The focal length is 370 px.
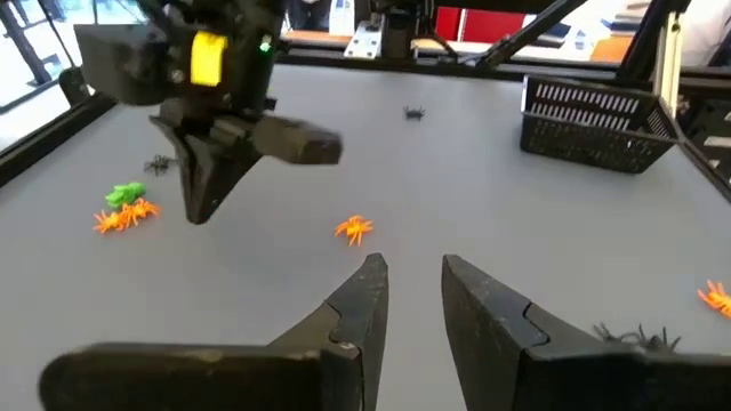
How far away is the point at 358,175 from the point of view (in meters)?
0.386

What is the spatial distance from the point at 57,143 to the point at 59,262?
19.2 cm

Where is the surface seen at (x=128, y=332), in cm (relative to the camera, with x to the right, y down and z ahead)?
(-16.2, 8.3, 24.7)

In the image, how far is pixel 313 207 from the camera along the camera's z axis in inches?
13.67

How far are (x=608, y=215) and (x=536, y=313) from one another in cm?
34.7

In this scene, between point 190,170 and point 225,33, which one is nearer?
point 225,33

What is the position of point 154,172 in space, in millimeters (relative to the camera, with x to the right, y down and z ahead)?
(-220, -37, 378)

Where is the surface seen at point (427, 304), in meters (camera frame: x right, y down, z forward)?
(0.043, 0.070, 0.273)

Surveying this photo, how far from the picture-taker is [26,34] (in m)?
2.178

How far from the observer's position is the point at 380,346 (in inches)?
3.38

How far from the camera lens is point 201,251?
0.302 m

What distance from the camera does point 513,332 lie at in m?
0.061

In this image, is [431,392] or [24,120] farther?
[24,120]

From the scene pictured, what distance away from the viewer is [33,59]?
220.7 cm

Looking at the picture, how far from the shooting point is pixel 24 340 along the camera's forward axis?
240mm

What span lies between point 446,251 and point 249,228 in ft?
0.560

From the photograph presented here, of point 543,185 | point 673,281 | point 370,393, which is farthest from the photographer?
point 543,185

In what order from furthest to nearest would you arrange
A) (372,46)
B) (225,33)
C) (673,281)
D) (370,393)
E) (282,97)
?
(372,46) > (282,97) > (673,281) > (225,33) > (370,393)

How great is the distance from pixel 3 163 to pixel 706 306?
0.628 meters

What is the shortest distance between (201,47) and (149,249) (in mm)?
187

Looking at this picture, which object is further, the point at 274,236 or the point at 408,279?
the point at 274,236

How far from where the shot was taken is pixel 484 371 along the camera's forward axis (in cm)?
7.0

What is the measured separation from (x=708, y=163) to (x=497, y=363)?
1.706ft
